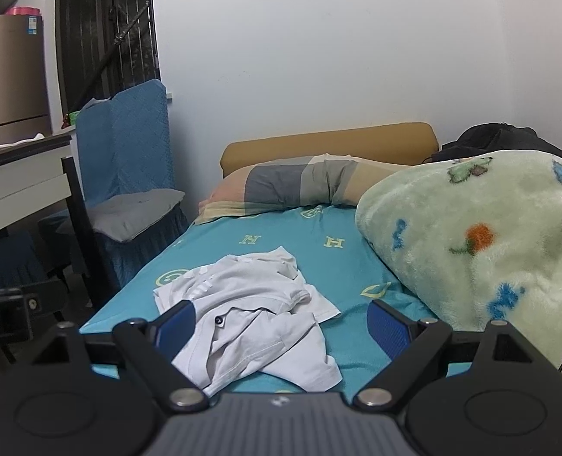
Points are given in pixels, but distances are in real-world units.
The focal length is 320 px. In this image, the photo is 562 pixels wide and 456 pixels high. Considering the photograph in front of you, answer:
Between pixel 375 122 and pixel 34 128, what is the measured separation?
196.4cm

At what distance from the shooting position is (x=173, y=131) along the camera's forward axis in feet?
4.726

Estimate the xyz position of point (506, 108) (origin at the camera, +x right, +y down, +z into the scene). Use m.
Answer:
(0.915, -0.489, 1.005)

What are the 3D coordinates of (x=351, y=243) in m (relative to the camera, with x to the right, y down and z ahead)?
(0.150, 0.034, 0.669)

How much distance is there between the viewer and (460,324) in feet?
1.128

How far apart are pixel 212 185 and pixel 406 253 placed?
1.160m

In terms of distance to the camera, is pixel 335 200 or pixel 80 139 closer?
pixel 335 200

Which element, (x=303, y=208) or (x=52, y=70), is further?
(x=52, y=70)

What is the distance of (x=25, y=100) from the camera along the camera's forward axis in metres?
1.403

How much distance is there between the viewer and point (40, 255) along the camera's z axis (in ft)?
4.158

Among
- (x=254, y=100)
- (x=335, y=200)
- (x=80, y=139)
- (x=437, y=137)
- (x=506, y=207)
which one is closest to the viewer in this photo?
(x=506, y=207)

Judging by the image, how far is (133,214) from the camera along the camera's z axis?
1.061 metres

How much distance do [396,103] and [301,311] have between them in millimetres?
1021

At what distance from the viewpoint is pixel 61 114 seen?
167.7 cm

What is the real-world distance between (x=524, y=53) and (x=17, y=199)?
1680 mm

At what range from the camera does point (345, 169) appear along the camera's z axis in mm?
885

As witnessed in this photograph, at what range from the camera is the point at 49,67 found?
4.957ft

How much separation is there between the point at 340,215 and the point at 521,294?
57.9 centimetres

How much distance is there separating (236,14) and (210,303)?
4.186ft

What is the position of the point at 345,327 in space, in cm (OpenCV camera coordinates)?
(9.0, 13.9, 42.7)

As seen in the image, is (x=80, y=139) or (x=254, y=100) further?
(x=80, y=139)

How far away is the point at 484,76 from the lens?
990mm

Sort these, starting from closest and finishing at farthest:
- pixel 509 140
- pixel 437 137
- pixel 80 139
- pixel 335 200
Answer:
pixel 509 140, pixel 335 200, pixel 437 137, pixel 80 139
